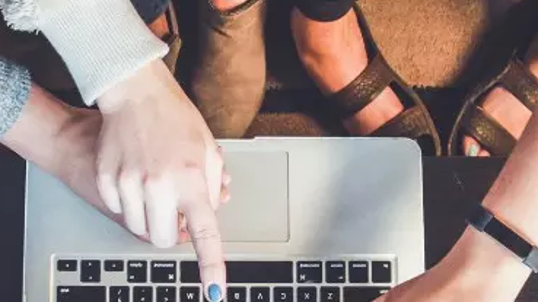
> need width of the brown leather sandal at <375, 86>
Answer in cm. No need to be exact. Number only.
8
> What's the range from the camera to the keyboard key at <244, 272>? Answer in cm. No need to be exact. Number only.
112
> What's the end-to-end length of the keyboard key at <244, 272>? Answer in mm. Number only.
88
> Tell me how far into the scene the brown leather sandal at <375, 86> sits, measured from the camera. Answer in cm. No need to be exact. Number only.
150
